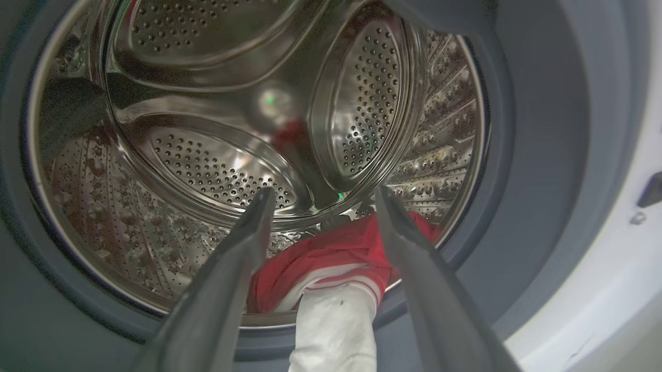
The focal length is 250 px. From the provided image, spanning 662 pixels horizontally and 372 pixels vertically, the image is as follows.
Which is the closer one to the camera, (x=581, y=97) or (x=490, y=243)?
(x=581, y=97)

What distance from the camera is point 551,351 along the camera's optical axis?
0.678 feet

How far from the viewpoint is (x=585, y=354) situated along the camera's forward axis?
0.197 m

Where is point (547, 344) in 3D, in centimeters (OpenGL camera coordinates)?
(18.1, -13.7, -20.2)

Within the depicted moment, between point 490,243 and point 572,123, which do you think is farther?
point 490,243

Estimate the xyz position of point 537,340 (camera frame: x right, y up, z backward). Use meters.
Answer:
(0.166, -0.129, -0.195)

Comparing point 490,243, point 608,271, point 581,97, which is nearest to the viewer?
point 581,97

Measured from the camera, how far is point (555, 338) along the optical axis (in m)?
0.199

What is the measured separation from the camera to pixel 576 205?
0.141 meters

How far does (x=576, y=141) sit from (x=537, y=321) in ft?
0.437

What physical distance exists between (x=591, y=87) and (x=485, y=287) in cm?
15.9

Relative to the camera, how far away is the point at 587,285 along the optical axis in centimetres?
16.5

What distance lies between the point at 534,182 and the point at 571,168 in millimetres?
32

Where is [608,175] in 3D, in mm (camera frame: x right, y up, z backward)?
(138, 1, -120)

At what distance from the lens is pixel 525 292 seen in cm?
17.5

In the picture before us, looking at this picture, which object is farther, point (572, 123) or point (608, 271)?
point (608, 271)

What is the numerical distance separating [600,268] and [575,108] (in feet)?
0.364

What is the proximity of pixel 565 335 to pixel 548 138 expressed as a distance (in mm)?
171

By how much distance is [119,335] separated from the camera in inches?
6.37

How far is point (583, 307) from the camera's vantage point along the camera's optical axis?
18.1 cm

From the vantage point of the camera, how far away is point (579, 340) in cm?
19.9

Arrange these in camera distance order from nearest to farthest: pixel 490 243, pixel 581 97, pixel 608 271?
pixel 581 97, pixel 608 271, pixel 490 243
